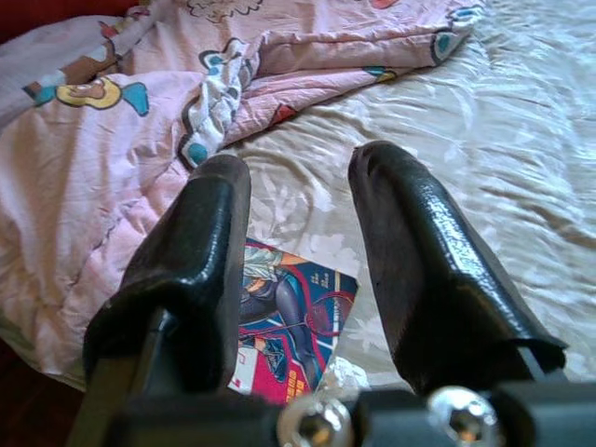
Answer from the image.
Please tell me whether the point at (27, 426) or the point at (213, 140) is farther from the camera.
The point at (27, 426).

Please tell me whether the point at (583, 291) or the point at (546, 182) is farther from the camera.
The point at (546, 182).

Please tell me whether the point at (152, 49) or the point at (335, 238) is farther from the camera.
The point at (152, 49).

